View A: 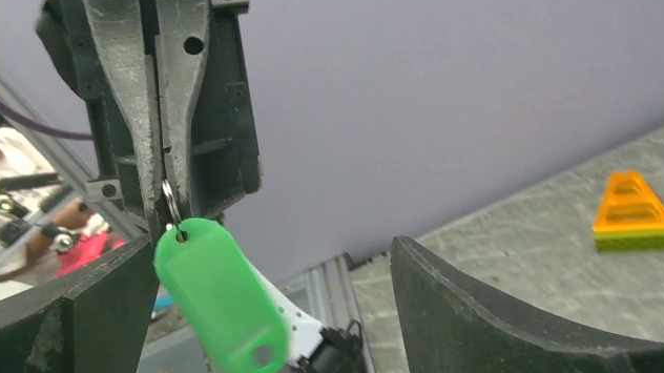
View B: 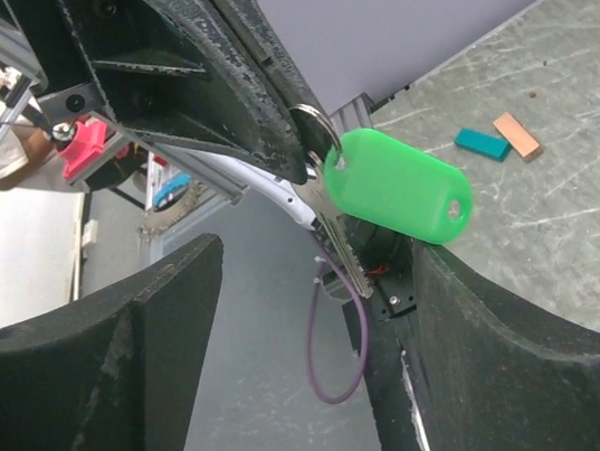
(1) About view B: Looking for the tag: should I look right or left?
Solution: right
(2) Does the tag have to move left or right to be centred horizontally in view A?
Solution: right
